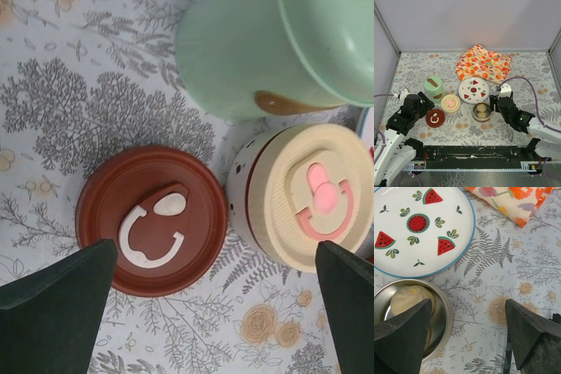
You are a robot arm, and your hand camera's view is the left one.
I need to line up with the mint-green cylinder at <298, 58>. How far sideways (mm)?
right 37 mm

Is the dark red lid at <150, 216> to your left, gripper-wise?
yes

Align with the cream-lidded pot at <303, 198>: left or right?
right

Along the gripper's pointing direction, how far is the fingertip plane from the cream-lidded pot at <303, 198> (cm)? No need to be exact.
9 cm

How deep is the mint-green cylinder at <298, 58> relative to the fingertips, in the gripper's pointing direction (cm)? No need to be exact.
7 cm

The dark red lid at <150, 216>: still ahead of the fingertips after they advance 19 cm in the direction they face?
no

